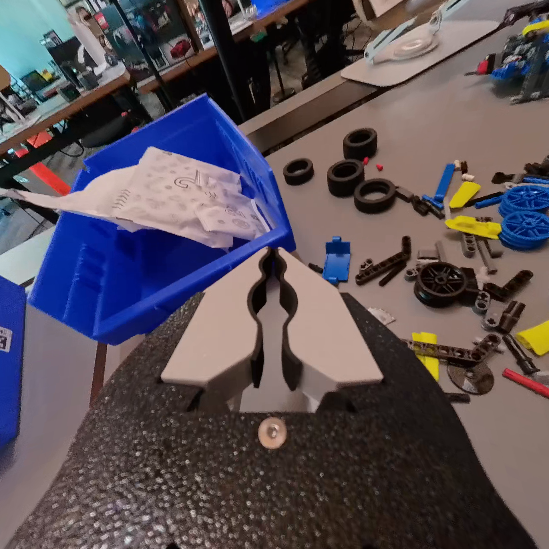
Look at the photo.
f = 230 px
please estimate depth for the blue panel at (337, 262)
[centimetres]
23
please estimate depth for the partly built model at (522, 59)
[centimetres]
27
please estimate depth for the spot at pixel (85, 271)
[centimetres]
24
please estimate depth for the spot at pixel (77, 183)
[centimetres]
30
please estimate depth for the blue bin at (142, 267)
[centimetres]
32
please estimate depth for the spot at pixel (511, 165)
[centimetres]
23
